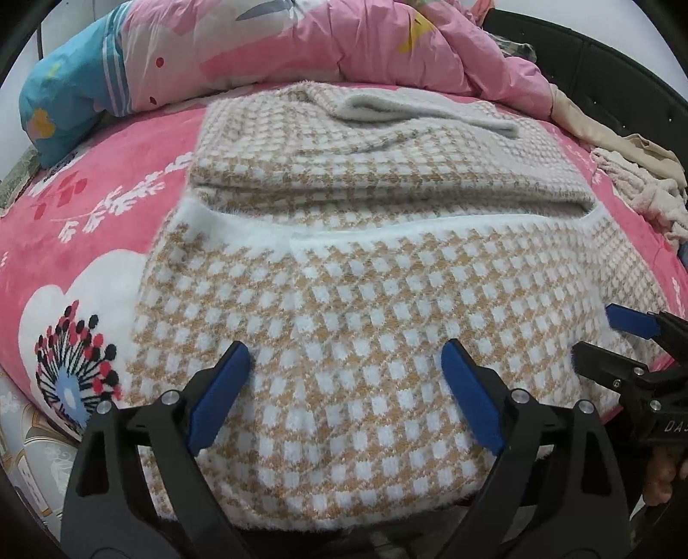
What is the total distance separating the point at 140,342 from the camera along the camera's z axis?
0.322 feet

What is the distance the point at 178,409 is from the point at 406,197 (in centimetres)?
16.7

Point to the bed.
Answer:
(86, 215)

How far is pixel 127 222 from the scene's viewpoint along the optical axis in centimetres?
16.5

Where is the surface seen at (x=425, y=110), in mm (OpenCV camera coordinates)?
(75, -155, 207)

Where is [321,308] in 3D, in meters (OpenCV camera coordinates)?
(-0.011, 0.015, 0.118)

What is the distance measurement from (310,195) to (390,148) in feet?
0.23

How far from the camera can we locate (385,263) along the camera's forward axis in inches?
5.08

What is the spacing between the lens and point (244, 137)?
0.18 metres

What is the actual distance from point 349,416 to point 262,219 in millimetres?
121

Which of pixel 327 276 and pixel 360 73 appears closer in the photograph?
pixel 327 276

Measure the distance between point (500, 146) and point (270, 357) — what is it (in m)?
0.26

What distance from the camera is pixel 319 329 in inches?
4.47

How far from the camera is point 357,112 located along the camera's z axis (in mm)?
206

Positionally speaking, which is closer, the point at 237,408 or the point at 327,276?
the point at 237,408

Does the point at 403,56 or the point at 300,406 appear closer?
the point at 300,406

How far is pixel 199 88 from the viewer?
14.07 inches

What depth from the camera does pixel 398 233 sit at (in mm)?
138
